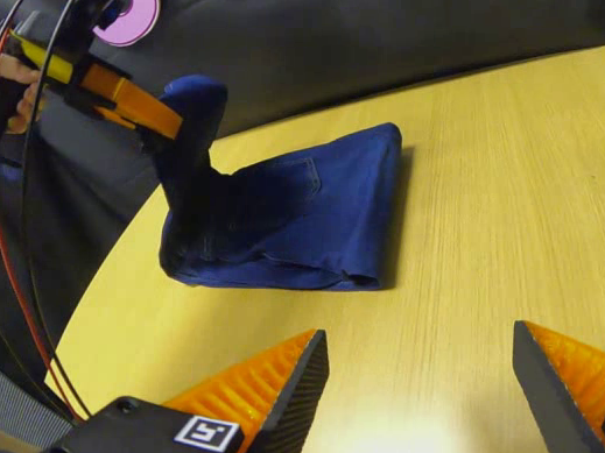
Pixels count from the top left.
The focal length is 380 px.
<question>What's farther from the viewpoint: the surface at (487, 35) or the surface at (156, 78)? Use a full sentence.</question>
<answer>From the camera's viewpoint, the farther of the surface at (487, 35) and the surface at (156, 78) is the surface at (156, 78).</answer>
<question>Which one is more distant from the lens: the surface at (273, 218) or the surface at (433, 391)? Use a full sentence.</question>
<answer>Between the surface at (273, 218) and the surface at (433, 391), the greater distance from the camera belongs to the surface at (273, 218).</answer>
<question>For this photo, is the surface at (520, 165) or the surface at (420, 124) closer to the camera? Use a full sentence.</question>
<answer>Looking at the surface at (520, 165) and the surface at (420, 124), the camera sits closer to the surface at (520, 165).</answer>
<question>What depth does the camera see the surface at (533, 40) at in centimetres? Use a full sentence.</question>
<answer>The camera sees the surface at (533, 40) at a depth of 43.9 centimeters.</answer>
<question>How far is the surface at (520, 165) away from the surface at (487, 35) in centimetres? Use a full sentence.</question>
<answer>Measured point to point, the surface at (520, 165) and the surface at (487, 35) are 28.9 centimeters apart.</answer>
